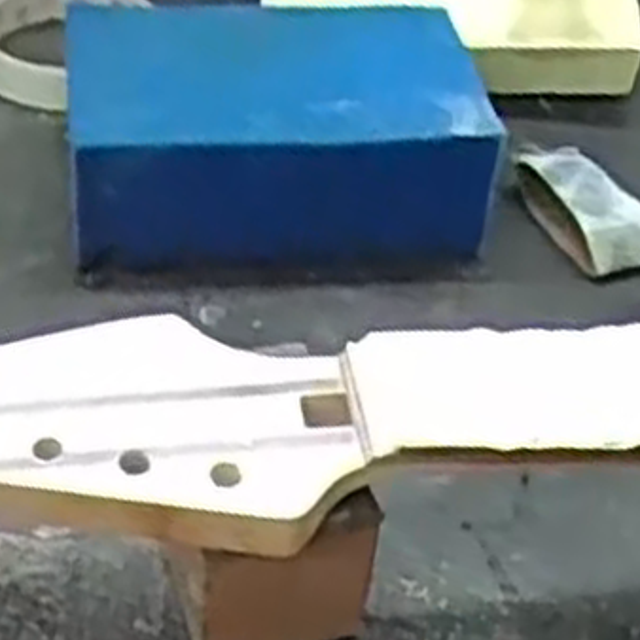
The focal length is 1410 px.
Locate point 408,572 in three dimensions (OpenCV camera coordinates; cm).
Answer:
(2.7, 7.8, 43.6)

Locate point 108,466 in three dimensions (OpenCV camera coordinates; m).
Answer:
(-0.055, 0.038, 0.366)

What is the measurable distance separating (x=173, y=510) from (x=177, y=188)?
0.622 ft

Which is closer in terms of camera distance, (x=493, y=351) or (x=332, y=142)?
(x=493, y=351)

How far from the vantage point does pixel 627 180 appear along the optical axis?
0.60 meters

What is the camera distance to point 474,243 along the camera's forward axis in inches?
22.06

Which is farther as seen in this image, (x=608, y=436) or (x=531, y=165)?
(x=531, y=165)

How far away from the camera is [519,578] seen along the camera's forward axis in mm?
440

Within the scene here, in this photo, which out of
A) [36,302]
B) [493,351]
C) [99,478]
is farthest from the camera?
[36,302]

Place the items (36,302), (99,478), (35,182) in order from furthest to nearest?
1. (35,182)
2. (36,302)
3. (99,478)

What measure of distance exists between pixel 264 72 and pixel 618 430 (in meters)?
0.23

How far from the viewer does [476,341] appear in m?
0.40

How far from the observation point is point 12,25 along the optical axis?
668mm

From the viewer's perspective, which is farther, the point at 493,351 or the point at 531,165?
the point at 531,165

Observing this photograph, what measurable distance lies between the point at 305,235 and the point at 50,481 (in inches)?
8.08

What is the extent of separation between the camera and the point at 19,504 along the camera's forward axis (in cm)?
36.4

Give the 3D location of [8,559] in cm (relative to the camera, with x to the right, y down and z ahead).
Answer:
(-9.5, 7.3, 42.5)

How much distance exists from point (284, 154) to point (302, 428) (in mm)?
167

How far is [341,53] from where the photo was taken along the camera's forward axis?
1.817 feet

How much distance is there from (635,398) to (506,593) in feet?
0.28

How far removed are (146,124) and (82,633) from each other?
0.642ft

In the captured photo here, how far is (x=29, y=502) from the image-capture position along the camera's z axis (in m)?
0.36

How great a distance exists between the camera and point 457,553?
44.7cm
